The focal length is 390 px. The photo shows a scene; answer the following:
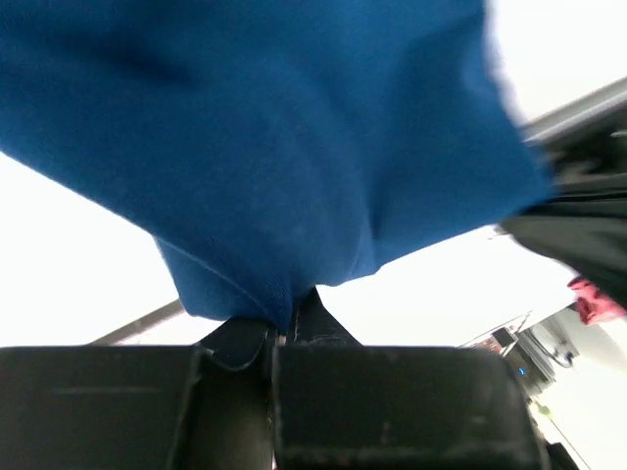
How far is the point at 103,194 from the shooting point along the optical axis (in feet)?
0.392

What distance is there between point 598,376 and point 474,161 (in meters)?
2.579

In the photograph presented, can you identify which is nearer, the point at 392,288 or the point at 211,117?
the point at 211,117

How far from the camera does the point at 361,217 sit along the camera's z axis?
0.165 meters

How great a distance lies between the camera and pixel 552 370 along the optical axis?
7.330 ft

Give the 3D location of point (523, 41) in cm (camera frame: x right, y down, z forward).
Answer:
(11.7, -10.6, 20.4)

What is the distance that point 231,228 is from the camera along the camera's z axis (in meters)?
0.129

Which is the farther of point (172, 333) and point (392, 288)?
point (392, 288)

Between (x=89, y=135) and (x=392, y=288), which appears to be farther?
(x=392, y=288)

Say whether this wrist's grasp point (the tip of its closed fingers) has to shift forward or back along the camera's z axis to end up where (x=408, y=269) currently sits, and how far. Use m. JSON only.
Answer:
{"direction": "forward", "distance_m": 0.198}

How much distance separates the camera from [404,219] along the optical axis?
0.550 feet

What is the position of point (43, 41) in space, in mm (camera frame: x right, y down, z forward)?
(-77, -58, 111)

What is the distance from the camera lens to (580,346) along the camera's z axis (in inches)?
83.36

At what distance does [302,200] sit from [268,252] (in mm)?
25

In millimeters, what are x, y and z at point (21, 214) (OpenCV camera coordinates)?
(-117, -10, 156)

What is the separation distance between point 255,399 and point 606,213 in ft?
0.421

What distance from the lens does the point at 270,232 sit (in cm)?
13.5

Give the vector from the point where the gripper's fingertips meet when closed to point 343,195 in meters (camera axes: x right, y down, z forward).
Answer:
(0.021, -0.035, 0.009)

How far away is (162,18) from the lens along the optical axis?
0.121 meters

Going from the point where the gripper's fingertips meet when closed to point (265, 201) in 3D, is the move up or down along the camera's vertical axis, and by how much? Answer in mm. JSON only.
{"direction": "up", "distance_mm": 30}

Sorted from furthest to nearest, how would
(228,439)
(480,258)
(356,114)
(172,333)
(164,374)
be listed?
(480,258) → (172,333) → (356,114) → (228,439) → (164,374)

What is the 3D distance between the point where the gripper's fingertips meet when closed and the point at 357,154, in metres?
0.060

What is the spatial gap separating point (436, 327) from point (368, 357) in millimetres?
531

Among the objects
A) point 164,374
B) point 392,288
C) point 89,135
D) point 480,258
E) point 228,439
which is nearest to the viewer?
point 164,374

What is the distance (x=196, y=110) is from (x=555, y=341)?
2535 millimetres

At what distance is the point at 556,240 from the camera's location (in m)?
0.142

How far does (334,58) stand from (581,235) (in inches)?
4.33
